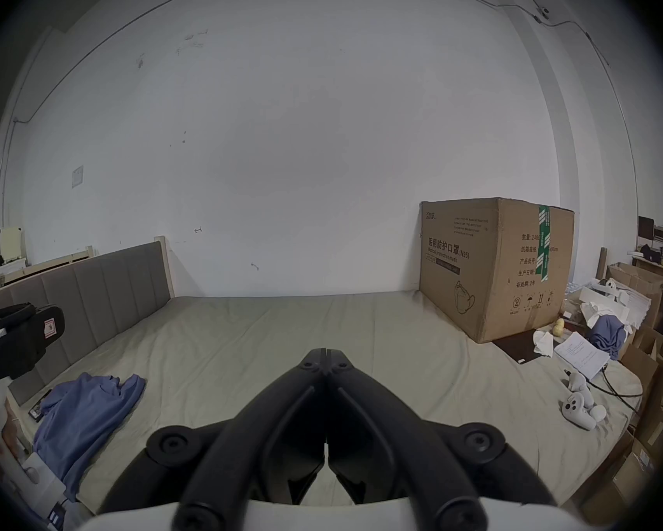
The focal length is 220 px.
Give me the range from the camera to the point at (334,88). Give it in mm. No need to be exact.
951 mm
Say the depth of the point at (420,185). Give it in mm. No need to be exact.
1098 mm
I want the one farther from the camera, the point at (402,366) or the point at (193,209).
The point at (193,209)
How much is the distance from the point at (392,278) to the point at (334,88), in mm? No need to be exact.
1115 mm
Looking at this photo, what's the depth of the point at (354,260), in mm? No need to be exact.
1176 mm
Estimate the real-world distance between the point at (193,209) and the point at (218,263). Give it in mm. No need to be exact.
345 mm
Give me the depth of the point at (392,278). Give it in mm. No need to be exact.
1212 mm
